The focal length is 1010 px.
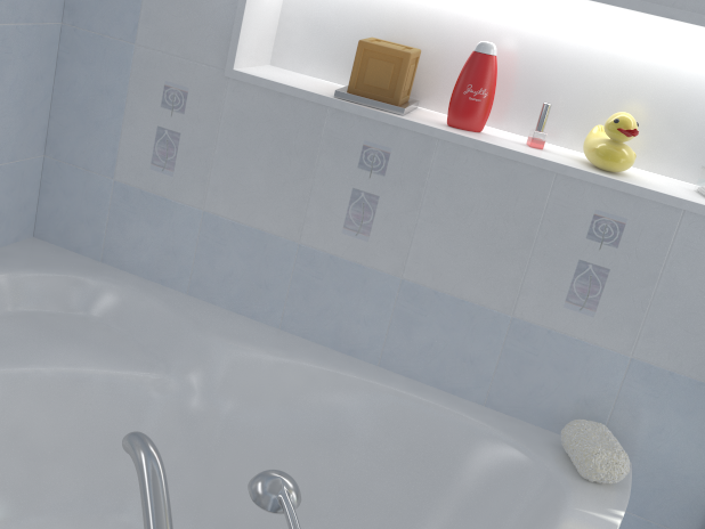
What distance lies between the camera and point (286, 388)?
2227mm

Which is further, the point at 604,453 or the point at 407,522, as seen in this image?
the point at 407,522

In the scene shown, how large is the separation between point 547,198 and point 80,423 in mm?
1096

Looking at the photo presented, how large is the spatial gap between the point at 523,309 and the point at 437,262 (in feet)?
0.68

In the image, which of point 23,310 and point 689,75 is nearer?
point 689,75

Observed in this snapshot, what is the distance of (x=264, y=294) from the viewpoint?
238cm

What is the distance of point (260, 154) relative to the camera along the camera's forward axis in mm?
2297

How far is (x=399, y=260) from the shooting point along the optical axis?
7.35ft

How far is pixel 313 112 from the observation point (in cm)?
223

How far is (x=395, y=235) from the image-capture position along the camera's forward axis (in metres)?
2.23

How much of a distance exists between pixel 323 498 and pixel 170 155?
2.86ft

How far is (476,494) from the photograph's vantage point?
2.14 meters

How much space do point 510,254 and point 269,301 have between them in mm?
580

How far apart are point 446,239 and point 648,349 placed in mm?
467

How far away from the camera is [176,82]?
2329mm

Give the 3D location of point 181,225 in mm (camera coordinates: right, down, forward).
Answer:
(-410, -95, 2411)

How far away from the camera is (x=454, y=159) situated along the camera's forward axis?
2.15m

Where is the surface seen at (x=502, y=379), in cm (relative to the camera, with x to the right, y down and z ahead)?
(32, 25, 222)

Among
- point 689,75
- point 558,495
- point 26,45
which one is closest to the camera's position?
point 558,495

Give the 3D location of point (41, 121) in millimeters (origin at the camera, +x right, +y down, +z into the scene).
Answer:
(-765, -353, 2447)

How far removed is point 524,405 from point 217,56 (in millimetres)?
1032

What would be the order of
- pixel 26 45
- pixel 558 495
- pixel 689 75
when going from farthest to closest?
pixel 26 45 → pixel 689 75 → pixel 558 495
